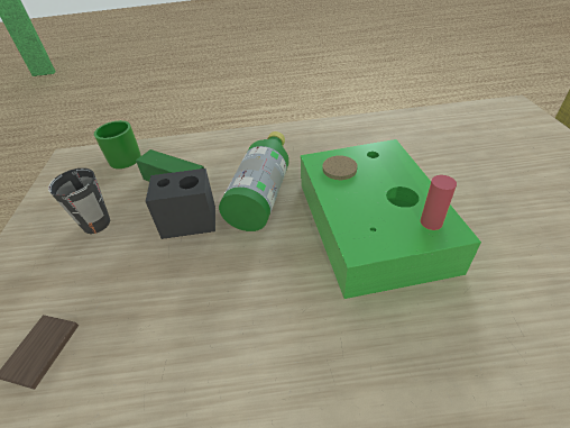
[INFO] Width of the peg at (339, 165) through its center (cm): 4.7
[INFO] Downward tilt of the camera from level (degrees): 44
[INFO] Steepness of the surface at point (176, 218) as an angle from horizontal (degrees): 90
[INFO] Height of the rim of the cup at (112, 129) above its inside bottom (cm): 5.9
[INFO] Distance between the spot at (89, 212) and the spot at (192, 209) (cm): 15.0
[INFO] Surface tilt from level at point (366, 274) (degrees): 90
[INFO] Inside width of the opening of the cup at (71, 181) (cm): 5.6
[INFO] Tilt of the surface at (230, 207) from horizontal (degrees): 90
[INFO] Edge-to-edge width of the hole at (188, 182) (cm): 2.7
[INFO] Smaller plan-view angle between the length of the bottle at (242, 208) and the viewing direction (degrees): 16
